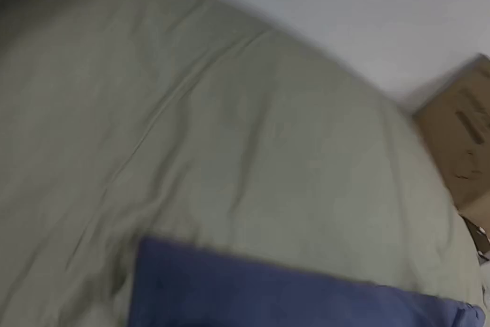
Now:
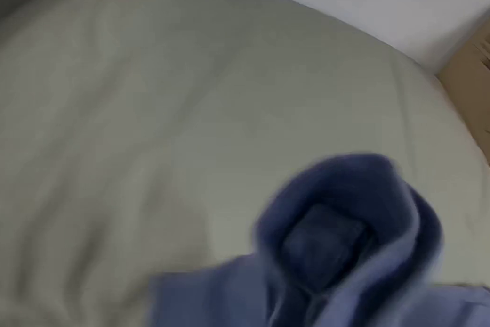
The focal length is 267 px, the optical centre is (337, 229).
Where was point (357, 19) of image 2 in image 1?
[355, 62]
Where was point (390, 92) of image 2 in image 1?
[382, 138]
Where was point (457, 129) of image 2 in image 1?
[429, 171]
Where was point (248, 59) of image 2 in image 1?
[285, 101]
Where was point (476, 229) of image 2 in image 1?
[443, 256]
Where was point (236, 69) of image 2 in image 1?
[279, 110]
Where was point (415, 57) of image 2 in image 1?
[397, 100]
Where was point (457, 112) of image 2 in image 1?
[429, 155]
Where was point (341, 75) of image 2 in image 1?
[349, 122]
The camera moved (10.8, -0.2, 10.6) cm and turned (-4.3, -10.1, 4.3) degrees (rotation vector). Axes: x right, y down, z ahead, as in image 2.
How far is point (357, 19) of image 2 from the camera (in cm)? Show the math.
In image 1: (355, 62)
Lens distortion: too large to triangulate
Depth by eye ≈ 77.3 cm
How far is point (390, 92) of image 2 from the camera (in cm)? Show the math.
In image 1: (382, 138)
Lens distortion: too large to triangulate
Depth by eye ≈ 58.3 cm
